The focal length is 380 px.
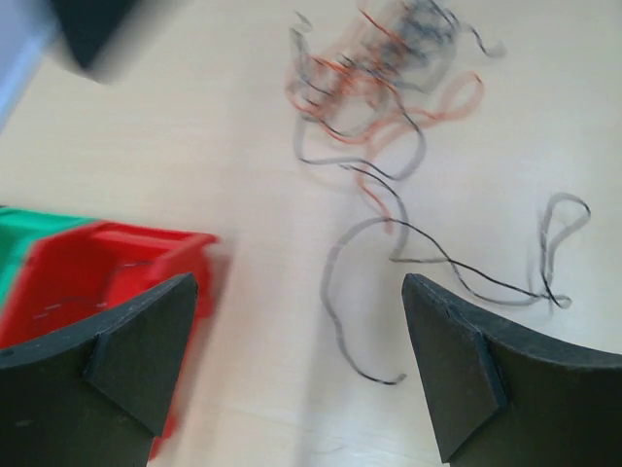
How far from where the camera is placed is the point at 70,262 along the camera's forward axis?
12.19 inches

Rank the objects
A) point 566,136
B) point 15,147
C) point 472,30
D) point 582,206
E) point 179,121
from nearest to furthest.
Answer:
1. point 582,206
2. point 566,136
3. point 472,30
4. point 179,121
5. point 15,147

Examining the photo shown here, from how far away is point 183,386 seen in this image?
0.933 ft

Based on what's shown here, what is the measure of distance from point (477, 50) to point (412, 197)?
149 mm

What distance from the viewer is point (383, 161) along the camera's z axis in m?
0.309

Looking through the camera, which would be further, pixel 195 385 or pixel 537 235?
pixel 195 385

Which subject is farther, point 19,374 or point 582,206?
point 582,206

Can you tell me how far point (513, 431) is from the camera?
7.0 centimetres

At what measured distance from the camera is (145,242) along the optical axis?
11.38 inches

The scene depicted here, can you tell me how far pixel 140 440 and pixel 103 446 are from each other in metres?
0.019

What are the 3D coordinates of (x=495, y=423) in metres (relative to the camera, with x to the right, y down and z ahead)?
(0.037, 0.038, 0.077)

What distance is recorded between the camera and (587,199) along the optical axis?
10.21 inches

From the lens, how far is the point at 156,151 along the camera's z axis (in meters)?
0.374

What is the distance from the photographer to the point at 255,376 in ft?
0.898

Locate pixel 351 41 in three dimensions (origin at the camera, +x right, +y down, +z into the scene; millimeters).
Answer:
(36, -189, 362)

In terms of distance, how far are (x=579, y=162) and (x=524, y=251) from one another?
0.260 feet

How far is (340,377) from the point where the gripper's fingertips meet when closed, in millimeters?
137

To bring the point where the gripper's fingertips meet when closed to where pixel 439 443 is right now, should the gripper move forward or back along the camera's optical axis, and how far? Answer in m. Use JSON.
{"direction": "back", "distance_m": 0.037}

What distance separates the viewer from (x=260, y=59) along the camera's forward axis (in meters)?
0.382

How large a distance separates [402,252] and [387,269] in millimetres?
17

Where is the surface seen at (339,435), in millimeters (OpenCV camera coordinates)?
(17, 128, 247)

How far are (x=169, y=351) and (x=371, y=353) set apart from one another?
167 mm

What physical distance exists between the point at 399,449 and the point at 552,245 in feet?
0.550

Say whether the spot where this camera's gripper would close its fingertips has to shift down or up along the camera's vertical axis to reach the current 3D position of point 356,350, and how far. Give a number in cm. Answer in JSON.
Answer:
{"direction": "down", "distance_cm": 6.1}

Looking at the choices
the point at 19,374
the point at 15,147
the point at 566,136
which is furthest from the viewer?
the point at 15,147

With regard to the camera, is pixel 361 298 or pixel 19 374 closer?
pixel 19 374

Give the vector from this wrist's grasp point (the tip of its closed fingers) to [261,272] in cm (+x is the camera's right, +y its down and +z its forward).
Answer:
(-3.5, 1.1, 15.2)
